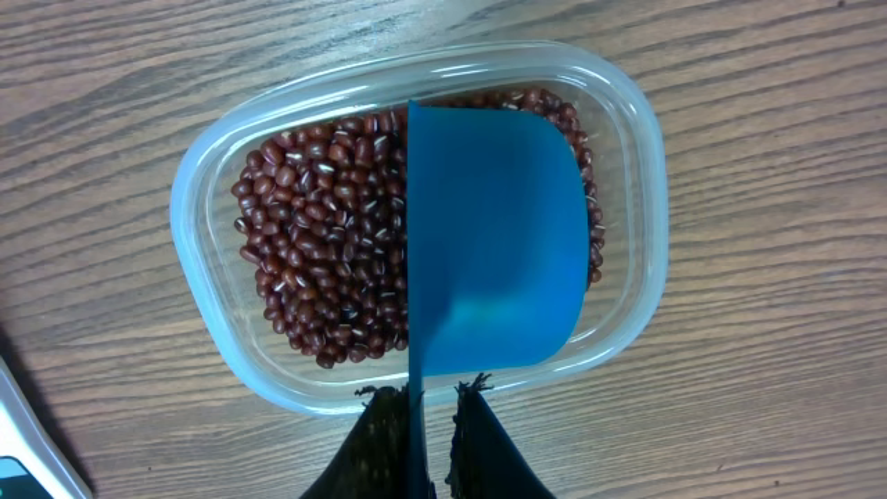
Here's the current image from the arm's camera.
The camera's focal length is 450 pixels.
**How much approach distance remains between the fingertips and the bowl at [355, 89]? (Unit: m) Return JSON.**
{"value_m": 0.062}

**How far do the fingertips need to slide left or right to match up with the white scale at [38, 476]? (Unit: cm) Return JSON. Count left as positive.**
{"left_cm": 21.4}

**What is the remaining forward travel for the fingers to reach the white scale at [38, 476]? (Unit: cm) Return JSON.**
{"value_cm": 9.2}

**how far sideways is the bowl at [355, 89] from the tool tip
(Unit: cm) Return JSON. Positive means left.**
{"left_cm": 2.4}

